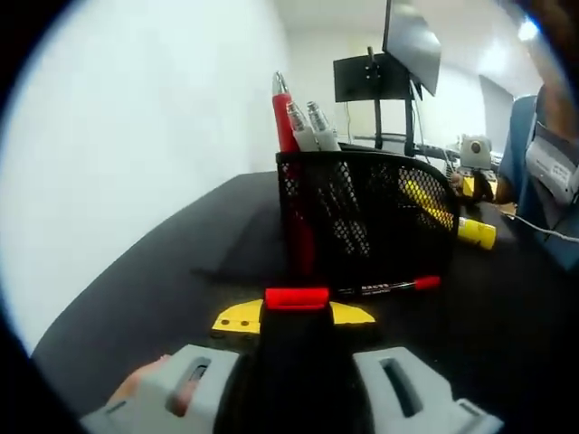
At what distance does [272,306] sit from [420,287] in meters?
0.116

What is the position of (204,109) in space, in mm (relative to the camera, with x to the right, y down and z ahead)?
(-229, -278, 406)

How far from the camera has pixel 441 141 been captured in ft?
6.297

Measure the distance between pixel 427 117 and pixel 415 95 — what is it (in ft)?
7.094

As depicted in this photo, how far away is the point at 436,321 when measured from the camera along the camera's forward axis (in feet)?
0.295

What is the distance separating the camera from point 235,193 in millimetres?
424

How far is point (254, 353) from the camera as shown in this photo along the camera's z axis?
62 mm

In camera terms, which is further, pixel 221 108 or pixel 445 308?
pixel 221 108

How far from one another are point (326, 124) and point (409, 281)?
0.429 ft

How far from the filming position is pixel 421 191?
103 mm

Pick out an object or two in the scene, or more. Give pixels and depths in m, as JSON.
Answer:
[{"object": "red-tipped pen", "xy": [297, 297], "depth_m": 0.121}]

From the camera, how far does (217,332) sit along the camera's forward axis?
73 mm

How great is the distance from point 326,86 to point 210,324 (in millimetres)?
2672

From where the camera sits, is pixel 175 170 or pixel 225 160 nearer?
pixel 175 170

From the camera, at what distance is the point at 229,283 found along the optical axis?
15.4 cm

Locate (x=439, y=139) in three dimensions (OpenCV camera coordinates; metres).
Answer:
(2.034, -1.064, 1.924)

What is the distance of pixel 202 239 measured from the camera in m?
0.233

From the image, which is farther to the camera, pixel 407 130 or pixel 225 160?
pixel 407 130
